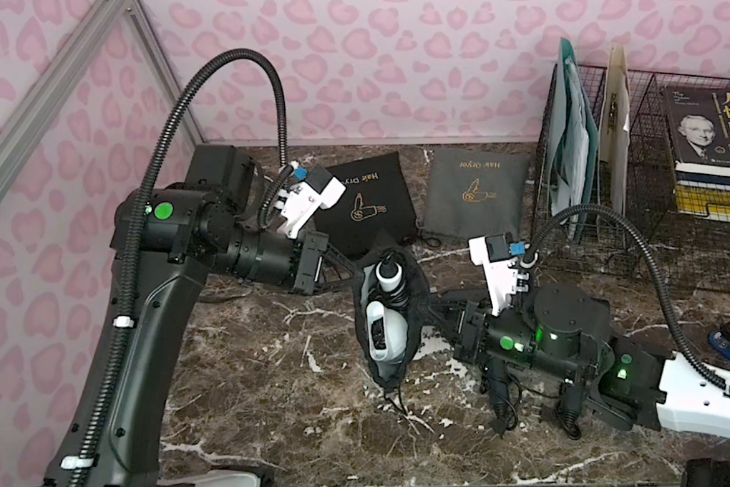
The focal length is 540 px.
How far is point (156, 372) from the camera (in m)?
0.42
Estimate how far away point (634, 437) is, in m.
0.83
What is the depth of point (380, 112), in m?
1.22
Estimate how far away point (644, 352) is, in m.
0.56
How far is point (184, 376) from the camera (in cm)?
90.2
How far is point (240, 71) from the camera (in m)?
1.14
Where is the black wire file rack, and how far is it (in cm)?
(696, 177), 92.0 cm
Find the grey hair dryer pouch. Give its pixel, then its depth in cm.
(471, 194), 113.6 cm
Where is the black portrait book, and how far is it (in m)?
(718, 132), 0.936 m
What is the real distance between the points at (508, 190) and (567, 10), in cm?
37.3
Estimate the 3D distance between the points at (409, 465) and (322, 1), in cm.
81.0
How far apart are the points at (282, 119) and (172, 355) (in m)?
0.26
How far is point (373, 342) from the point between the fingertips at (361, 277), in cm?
8.7
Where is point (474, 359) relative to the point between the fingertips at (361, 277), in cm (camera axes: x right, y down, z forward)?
13.1, 8.1, -5.5
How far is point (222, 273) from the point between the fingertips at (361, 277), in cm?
16.4
